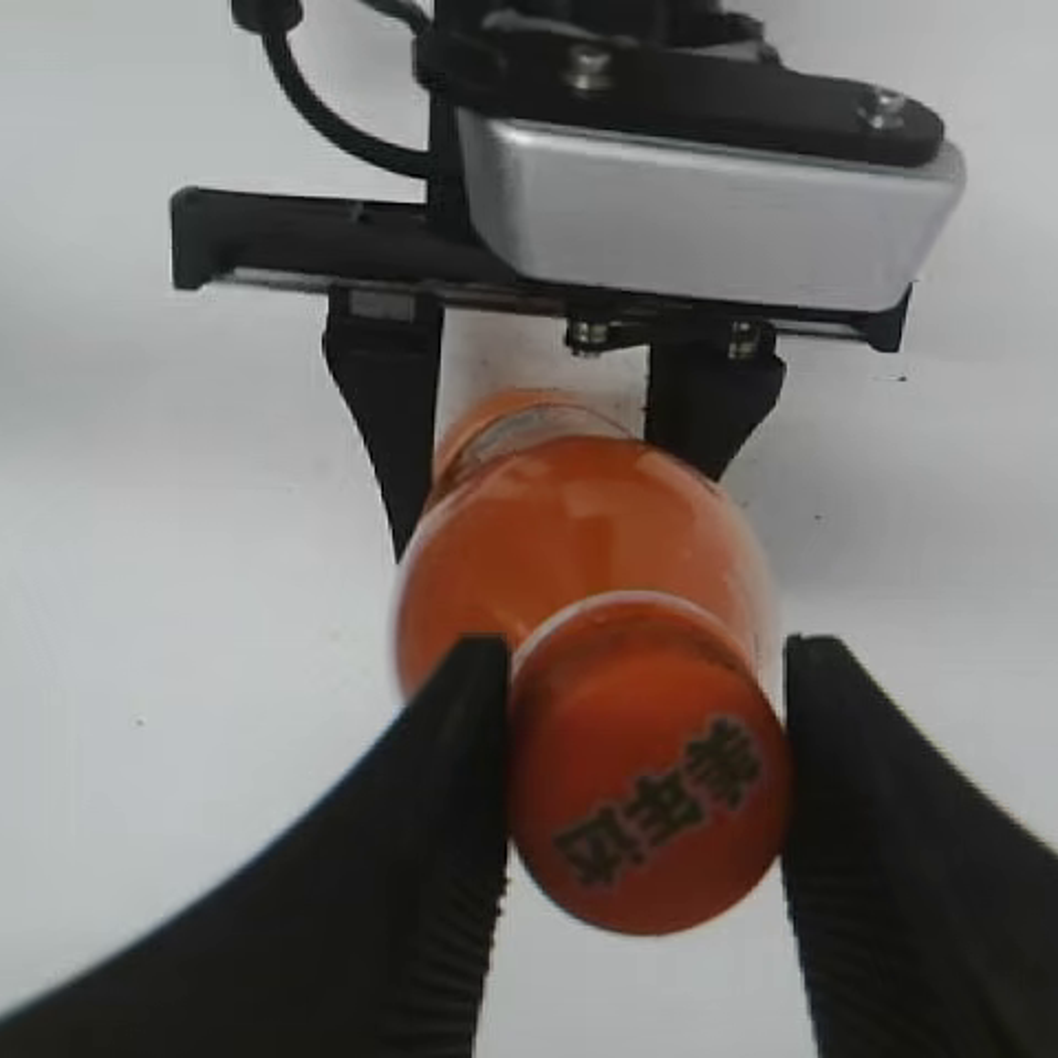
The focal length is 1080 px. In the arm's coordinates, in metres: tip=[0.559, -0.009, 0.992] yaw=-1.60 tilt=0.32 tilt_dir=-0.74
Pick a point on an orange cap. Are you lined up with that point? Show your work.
Orange cap: pixel (651, 801)
Going straight down, the gripper lands at: (651, 715)
Offset right in the picture ≈ -0.005 m
Offset up in the picture ≈ 0.000 m
Picture right, in the arm's axes = (cos(yaw), sin(yaw)) = (cos(-1.60), sin(-1.60)) = (-0.029, -1.000)
Picture up, in the arm's axes = (-sin(yaw), cos(yaw)) = (1.000, -0.029)
Move = offset right × picture right + offset up × picture up = -0.005 × (-0.029, -1.000) + 0.000 × (1.000, -0.029) = (0.000, 0.005) m
Goal = tip + move = (0.559, -0.009) + (0.000, 0.005) = (0.559, -0.004) m
Distance to move = √(0.000² + 0.005²) = 0.005 m
Lined up (within 0.02 m)? 0.005 < 0.02, so yes
